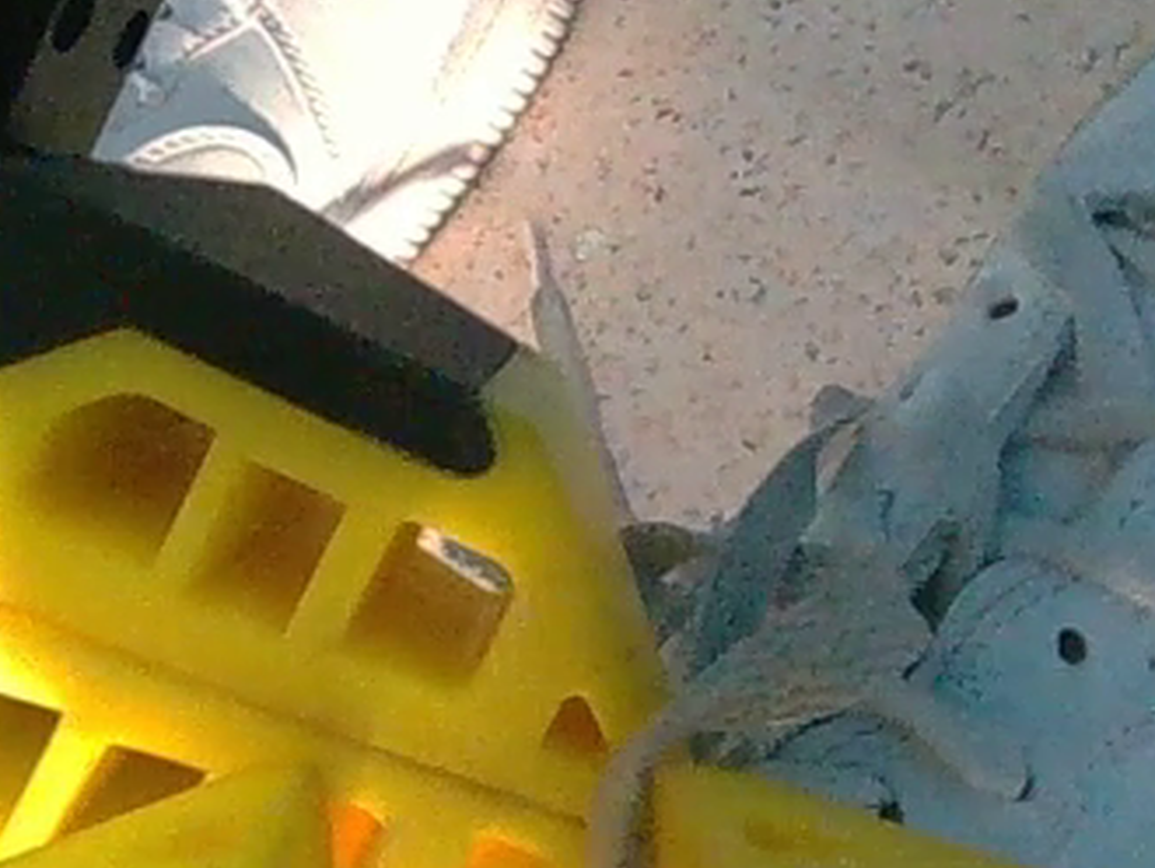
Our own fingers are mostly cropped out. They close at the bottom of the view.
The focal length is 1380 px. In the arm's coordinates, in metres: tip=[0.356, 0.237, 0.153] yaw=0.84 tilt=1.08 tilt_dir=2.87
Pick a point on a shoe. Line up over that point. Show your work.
Shoe: at (369, 12)
Going straight down, the gripper lands at: (494, 835)
Error right in the image: about -0.103 m
Error up in the image: about 0.178 m
Image right, in the arm's axes = (cos(yaw), sin(yaw)) = (cos(0.84), sin(0.84)) = (0.667, 0.745)
Image up, in the arm's axes = (-sin(yaw), cos(yaw)) = (-0.745, 0.667)
Move = error right * image right + error up * image up = -0.103 * (0.667, 0.745) + 0.178 * (-0.745, 0.667) = (-0.201, 0.042) m
Goal = tip + move = (0.356, 0.237) + (-0.201, 0.042) = (0.155, 0.279) m
Distance to move = sqrt((-0.201)^2 + 0.042^2) = 0.205 m
Lined up to begin with (within 0.02 m)? 0.205 >= 0.02, so no
